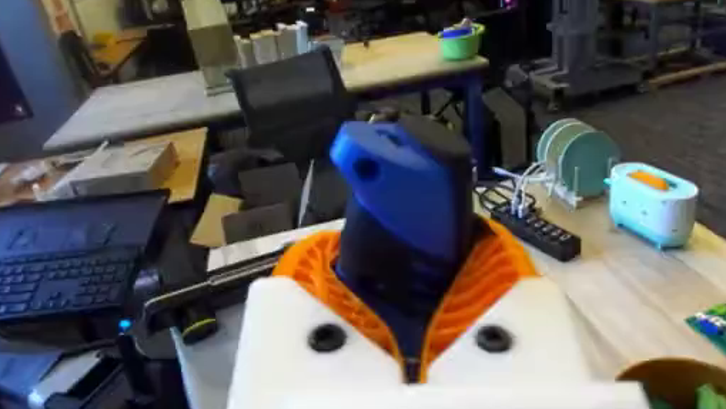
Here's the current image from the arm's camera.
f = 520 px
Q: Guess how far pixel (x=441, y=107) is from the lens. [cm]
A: 312
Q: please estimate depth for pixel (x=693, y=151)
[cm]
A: 268
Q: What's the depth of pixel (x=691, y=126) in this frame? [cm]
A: 297
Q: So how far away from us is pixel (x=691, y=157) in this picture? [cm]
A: 264
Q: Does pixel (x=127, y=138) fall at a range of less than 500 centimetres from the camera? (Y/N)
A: Y
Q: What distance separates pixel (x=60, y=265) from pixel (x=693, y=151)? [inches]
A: 115
